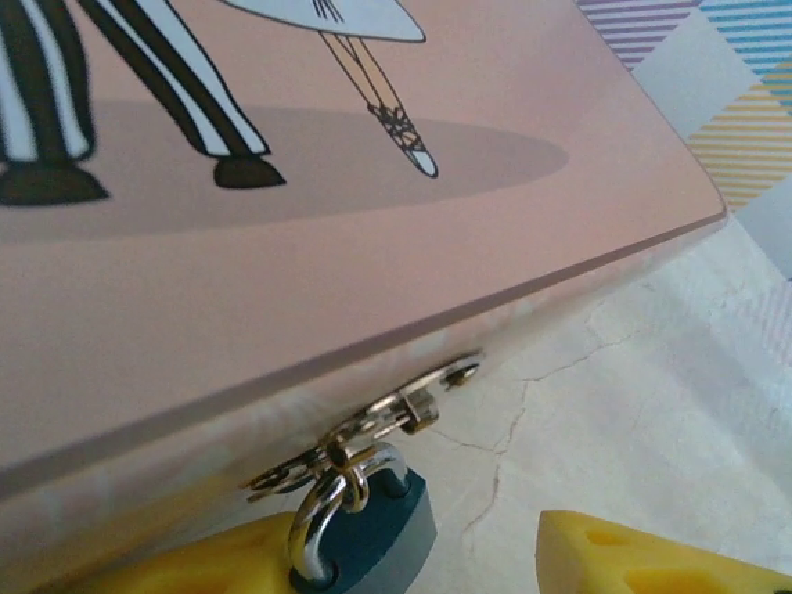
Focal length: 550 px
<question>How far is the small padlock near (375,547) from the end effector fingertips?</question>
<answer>17 mm</answer>
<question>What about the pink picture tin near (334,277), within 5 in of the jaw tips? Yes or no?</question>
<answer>yes</answer>
